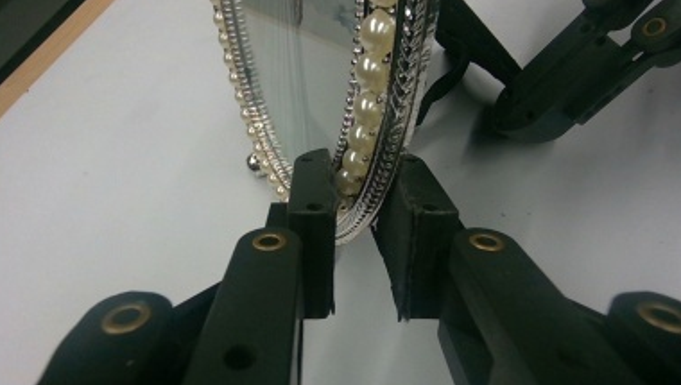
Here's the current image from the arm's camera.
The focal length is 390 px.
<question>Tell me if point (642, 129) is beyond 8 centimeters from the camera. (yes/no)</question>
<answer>yes</answer>
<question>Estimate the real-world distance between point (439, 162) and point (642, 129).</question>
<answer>7.6 centimeters</answer>
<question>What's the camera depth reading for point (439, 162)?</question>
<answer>16.9 centimeters</answer>
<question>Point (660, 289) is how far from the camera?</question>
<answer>12.3 centimeters</answer>
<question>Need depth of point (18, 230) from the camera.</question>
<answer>21.9 centimeters</answer>
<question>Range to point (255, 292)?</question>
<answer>6.3 centimeters</answer>
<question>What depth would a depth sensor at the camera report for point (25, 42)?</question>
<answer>163.6 centimeters</answer>
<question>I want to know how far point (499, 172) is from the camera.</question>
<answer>15.9 centimeters</answer>
